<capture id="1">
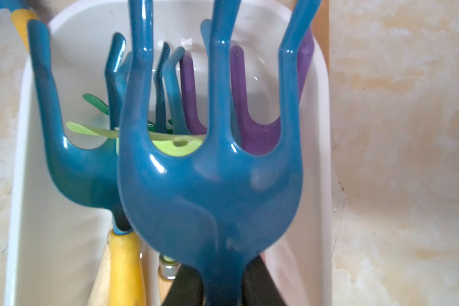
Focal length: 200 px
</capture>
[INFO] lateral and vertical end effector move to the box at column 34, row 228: 10 centimetres to the left, 0 centimetres up.
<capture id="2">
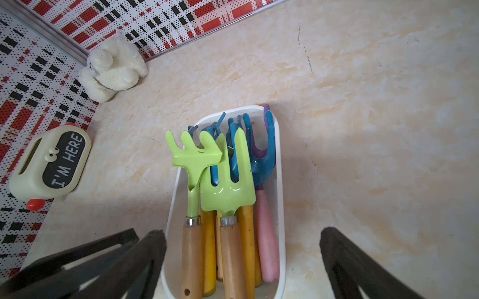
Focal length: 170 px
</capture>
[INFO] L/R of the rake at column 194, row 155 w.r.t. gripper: Left.
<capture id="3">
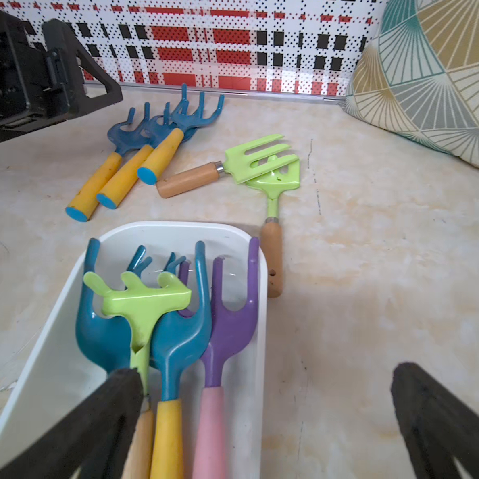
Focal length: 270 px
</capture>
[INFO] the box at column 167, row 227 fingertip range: 19 centimetres.
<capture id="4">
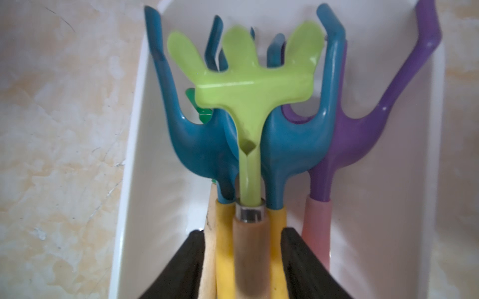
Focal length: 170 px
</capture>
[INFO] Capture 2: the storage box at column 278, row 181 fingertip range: 11 centimetres.
